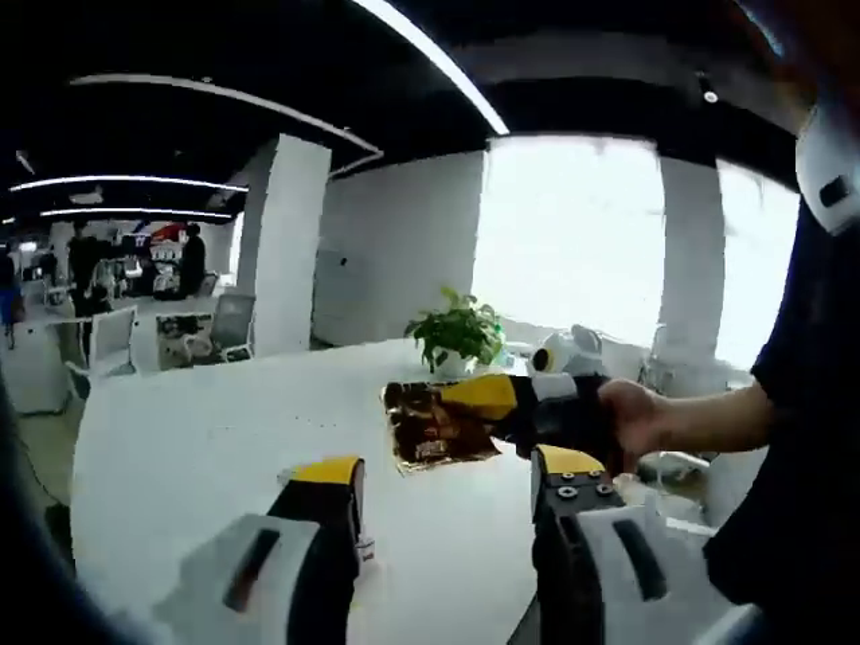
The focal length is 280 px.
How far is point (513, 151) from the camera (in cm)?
242.4
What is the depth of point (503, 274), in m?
2.604
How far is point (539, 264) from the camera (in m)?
2.411
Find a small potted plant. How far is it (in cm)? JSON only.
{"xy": [458, 335], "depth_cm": 108.6}
